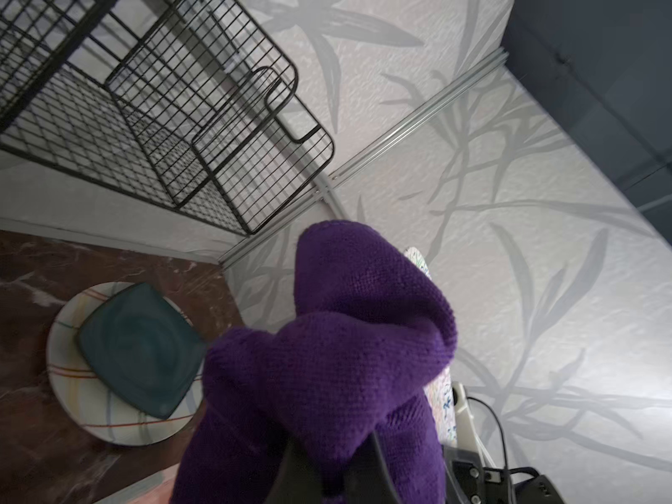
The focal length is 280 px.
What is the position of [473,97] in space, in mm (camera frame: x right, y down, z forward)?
(372, -392, 767)

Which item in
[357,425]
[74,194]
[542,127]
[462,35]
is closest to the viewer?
[357,425]

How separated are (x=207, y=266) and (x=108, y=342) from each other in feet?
1.22

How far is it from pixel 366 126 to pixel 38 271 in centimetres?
67.7

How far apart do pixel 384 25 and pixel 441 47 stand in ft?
0.65

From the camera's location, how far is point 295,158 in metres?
0.65

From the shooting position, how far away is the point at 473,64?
738 mm

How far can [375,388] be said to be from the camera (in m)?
0.07

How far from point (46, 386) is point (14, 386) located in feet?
0.10

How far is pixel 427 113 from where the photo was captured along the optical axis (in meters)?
0.78

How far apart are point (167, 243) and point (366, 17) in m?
0.61

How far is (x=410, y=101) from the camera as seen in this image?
2.393 feet

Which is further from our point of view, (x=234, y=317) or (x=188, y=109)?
(x=234, y=317)

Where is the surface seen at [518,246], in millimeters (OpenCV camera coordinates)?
(445, -12, 696)

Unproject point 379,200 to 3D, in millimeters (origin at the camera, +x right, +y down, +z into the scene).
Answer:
(122, -134, 800)

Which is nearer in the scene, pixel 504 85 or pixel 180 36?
pixel 180 36

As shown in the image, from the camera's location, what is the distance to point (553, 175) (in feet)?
2.27

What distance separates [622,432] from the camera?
59.6 cm

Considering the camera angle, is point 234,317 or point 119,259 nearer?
point 119,259

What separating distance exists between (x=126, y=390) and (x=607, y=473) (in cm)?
91.9

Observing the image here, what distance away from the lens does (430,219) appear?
2.487 ft

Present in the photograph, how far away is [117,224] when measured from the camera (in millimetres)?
543

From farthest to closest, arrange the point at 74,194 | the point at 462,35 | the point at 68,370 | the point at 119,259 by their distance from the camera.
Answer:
the point at 462,35 → the point at 119,259 → the point at 74,194 → the point at 68,370
